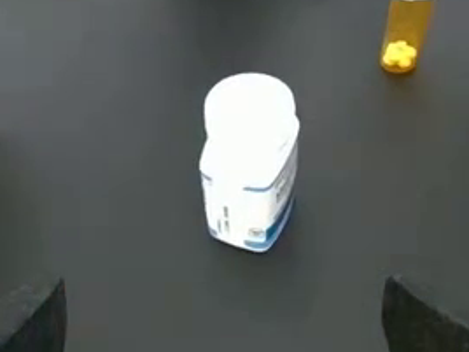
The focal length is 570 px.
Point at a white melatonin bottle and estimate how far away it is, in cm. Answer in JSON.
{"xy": [251, 163], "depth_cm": 25.3}
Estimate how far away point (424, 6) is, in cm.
32.4
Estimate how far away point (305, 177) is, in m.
0.33
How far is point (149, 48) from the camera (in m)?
0.41
